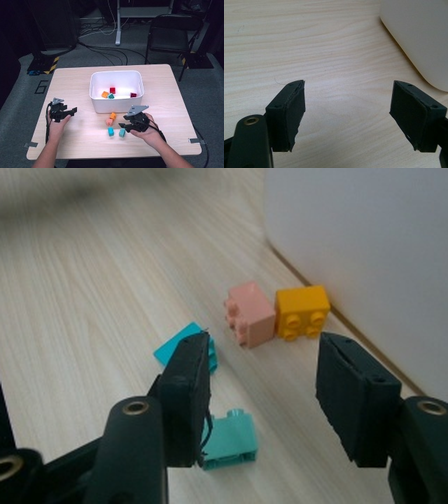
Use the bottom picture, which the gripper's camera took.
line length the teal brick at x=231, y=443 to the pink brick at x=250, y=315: 3.0 inches
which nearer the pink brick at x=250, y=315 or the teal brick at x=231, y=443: the teal brick
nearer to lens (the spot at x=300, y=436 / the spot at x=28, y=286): the spot at x=300, y=436
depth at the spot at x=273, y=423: 7.2 inches
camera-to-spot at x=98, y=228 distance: 11.4 inches
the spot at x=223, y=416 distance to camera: 7.4 inches
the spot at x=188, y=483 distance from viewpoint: 6.7 inches
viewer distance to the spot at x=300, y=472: 6.6 inches
